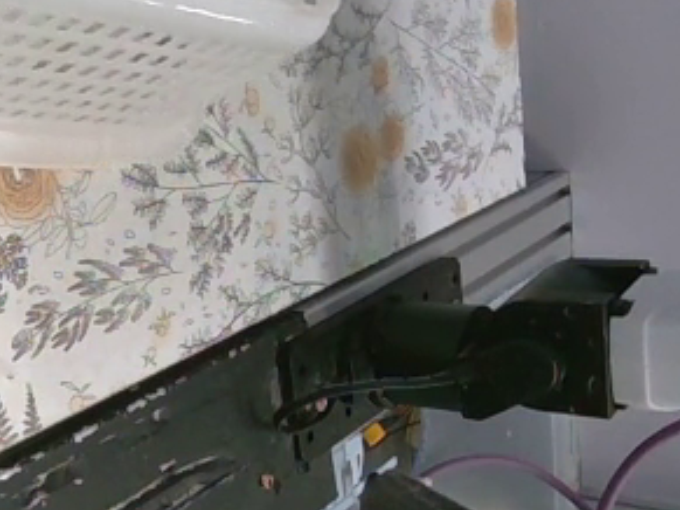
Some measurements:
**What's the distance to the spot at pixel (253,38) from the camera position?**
Roughly 351 mm.

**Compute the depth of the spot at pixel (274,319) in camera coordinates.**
Roughly 556 mm.

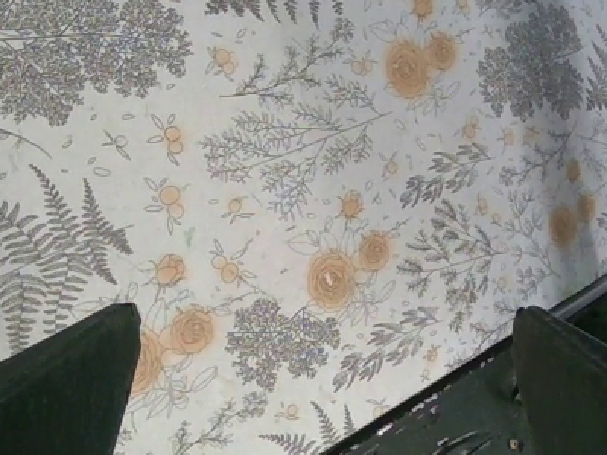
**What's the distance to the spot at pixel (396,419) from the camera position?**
Roughly 479 mm.

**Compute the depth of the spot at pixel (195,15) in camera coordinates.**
Roughly 405 mm.

